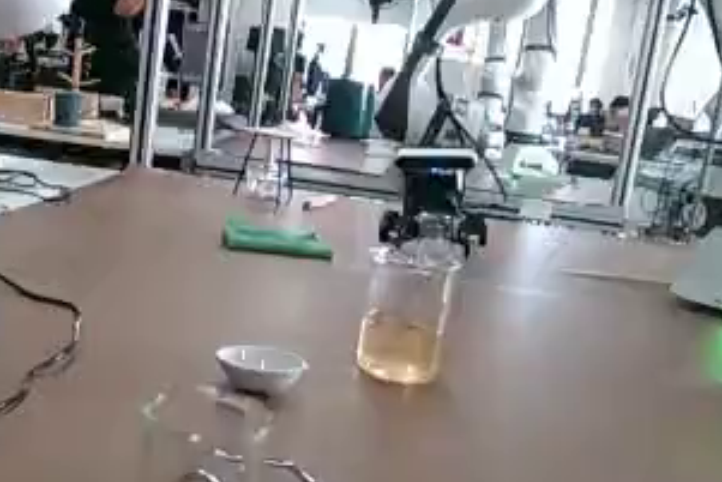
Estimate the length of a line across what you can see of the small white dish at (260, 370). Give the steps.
Actual size ≈ 5.7 cm
Opposite edges: (219, 363), (298, 376)
Apparent size = sqrt((298 - 219)^2 + (376 - 363)^2) = 80 px
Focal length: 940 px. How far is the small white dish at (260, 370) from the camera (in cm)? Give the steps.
Depth = focal length * actual size / apparent size = 940 * 5.7 / 80 = 67.0 cm
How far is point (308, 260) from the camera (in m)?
1.237
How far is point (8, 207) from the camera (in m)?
1.379
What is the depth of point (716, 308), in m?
1.227
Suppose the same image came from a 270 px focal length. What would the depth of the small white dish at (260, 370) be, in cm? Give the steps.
Depth = focal length * actual size / apparent size = 270 * 5.7 / 80 = 19.2 cm
